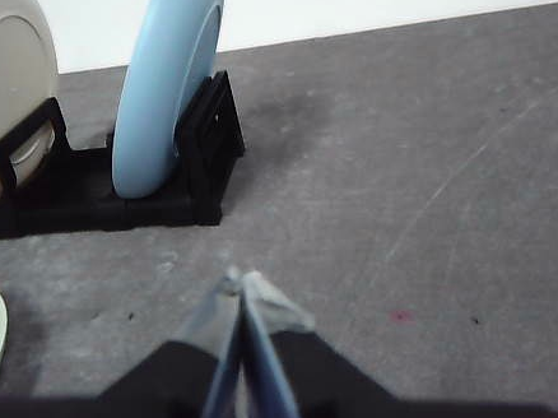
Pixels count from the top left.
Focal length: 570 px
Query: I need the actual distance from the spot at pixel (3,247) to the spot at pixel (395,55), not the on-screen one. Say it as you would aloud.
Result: Forty-five centimetres
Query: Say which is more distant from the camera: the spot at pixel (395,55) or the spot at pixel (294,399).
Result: The spot at pixel (395,55)
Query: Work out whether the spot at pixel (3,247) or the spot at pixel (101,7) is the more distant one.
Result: The spot at pixel (101,7)
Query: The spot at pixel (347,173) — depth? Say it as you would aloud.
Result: Forty-four centimetres
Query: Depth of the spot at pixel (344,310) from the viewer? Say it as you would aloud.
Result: Thirty-two centimetres
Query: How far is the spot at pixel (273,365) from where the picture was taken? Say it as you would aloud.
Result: Nine centimetres
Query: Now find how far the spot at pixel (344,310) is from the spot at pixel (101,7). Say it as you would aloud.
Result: Sixty-one centimetres
